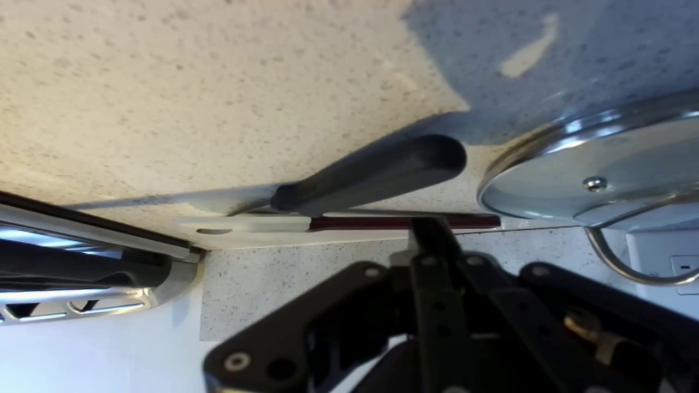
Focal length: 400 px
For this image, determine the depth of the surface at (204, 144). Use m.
0.181 m
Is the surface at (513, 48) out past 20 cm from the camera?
no
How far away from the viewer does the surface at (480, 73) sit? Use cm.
13.2 cm
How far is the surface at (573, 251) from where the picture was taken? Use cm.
37.9 cm
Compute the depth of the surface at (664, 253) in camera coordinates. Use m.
0.349 m
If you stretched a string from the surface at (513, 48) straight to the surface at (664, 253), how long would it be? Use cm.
33.3 cm
